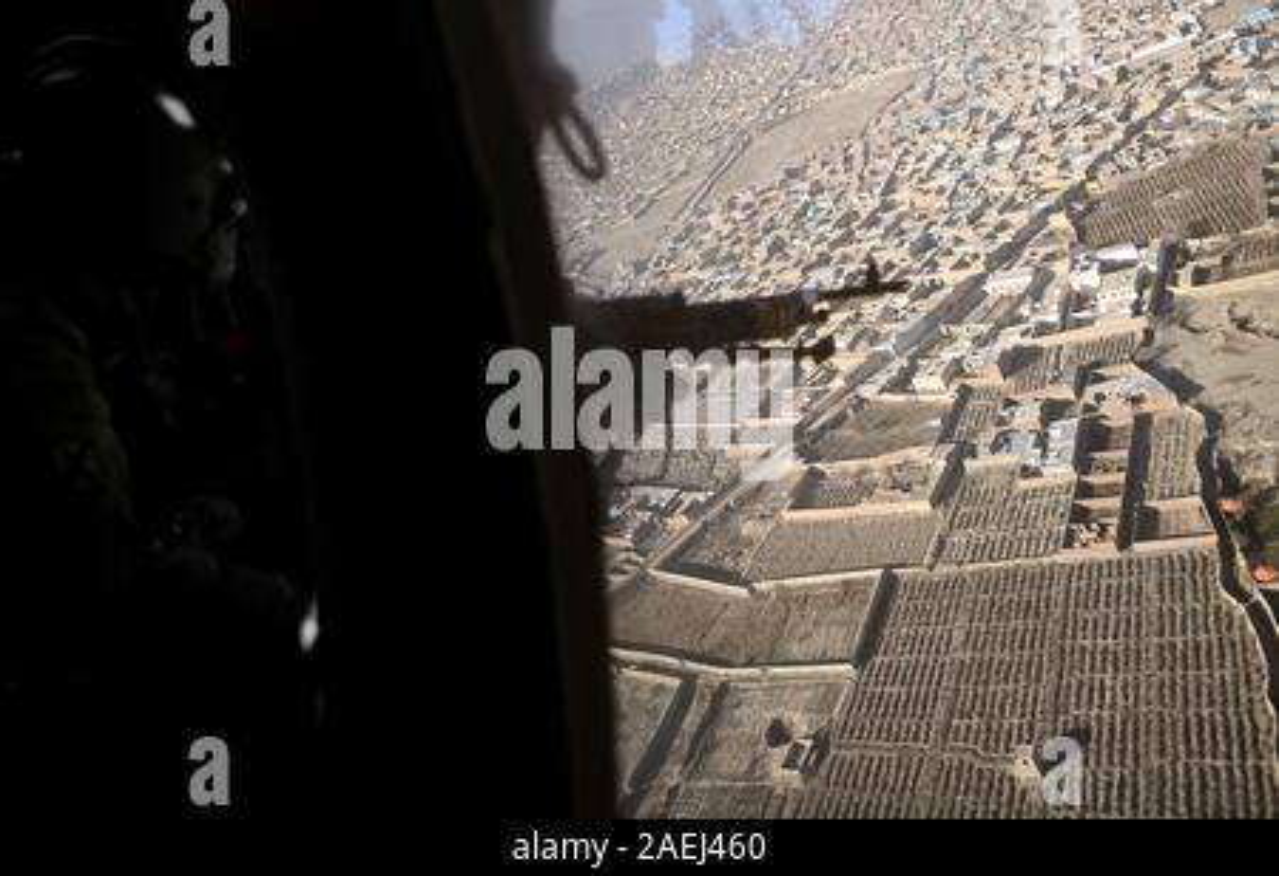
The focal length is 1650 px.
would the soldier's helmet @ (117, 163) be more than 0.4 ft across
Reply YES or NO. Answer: YES
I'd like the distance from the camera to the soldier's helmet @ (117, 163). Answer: around 6.0 ft
